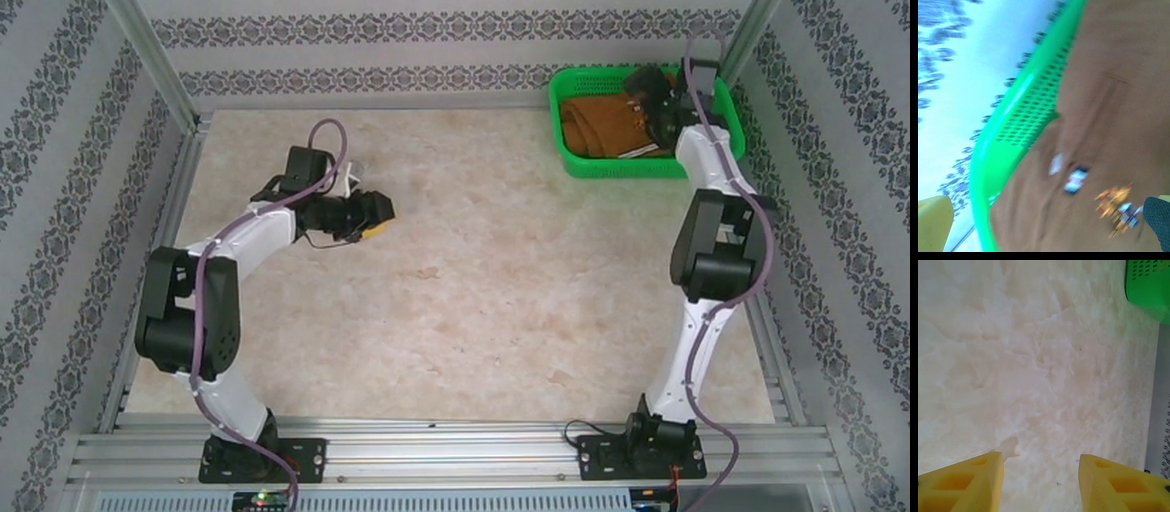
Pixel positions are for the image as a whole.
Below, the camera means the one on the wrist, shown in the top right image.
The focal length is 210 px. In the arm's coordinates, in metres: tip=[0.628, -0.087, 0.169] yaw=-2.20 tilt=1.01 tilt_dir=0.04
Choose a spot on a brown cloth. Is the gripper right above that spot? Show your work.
Brown cloth: at (1120, 99)
Spot straight below the gripper: (1112, 200)
Error right in the picture ≈ 0.014 m
Error up in the picture ≈ 0.062 m
Picture right, in the arm's axes = (cos(yaw), sin(yaw)) = (cos(-2.20), sin(-2.20)) = (-0.589, -0.808)
Picture up, in the arm's axes = (-sin(yaw), cos(yaw)) = (0.808, -0.589)
Move = error right * picture right + error up * picture up = 0.014 * (-0.589, -0.808) + 0.062 * (0.808, -0.589) = (0.042, -0.048) m
Goal = tip + move = (0.628, -0.087) + (0.042, -0.048) = (0.670, -0.135) m
Distance to move = sqrt(0.042^2 + (-0.048)^2) = 0.064 m
Lined up (within 0.02 m)? 0.064 >= 0.02, so no
